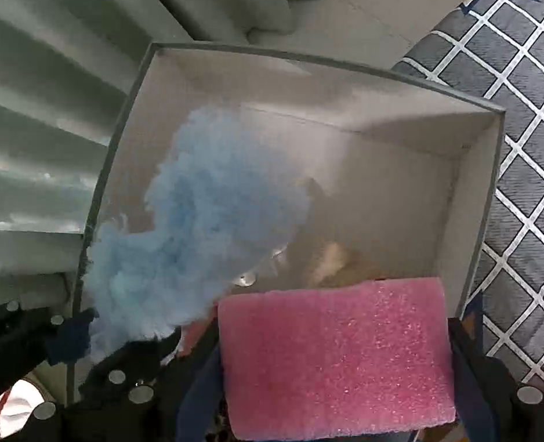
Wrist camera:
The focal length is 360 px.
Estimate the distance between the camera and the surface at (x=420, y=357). 9.4 centimeters.
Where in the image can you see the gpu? Can't see any gpu.
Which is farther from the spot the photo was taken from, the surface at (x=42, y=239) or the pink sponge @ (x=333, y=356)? The surface at (x=42, y=239).
